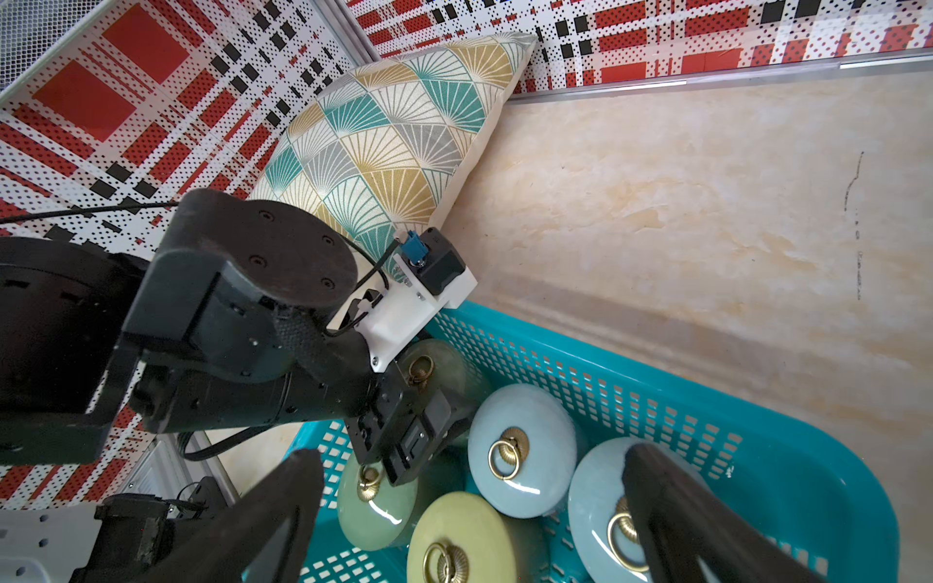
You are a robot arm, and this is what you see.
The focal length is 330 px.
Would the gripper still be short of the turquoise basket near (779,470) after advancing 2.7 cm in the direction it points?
yes
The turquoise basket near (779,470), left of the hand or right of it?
right
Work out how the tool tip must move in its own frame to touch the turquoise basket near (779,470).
right: 16.5 cm / down: 7.2 cm / forward: 5.4 cm
